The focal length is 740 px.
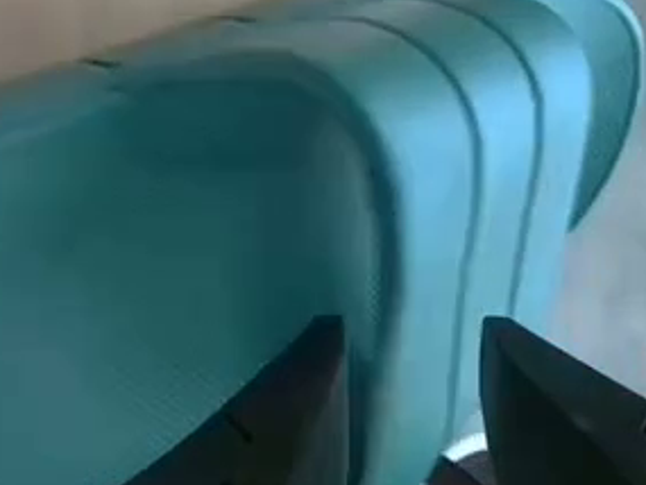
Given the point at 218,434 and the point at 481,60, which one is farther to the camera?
the point at 481,60

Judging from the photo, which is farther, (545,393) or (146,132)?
(146,132)

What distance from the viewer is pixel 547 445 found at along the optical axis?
0.077 meters

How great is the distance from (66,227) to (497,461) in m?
0.079

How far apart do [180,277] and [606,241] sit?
2338 mm

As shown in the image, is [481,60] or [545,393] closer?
[545,393]

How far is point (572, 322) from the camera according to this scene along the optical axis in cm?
233.0

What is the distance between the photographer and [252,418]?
7.5 cm

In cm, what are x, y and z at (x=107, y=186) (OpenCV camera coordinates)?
(-3.7, -1.0, 12.8)

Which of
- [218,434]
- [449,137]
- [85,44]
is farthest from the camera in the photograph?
[85,44]

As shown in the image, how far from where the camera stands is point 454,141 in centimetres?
12.3

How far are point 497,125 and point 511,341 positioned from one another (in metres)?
0.051

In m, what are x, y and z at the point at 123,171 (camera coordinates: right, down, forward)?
(-0.034, -0.012, 0.128)

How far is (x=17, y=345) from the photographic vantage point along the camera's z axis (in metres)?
0.127

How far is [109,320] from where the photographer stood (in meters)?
0.135

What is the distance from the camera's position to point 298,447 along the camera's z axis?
0.068 meters

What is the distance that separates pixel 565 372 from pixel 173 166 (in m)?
0.077

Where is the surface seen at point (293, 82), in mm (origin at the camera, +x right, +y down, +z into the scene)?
(-5, -25, 117)

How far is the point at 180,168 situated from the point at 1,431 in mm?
55

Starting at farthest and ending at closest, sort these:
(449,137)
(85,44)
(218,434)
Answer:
(85,44) > (449,137) > (218,434)

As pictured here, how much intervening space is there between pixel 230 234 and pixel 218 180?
0.035 ft

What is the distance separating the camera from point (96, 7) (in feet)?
0.500

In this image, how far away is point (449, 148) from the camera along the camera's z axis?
0.122 metres
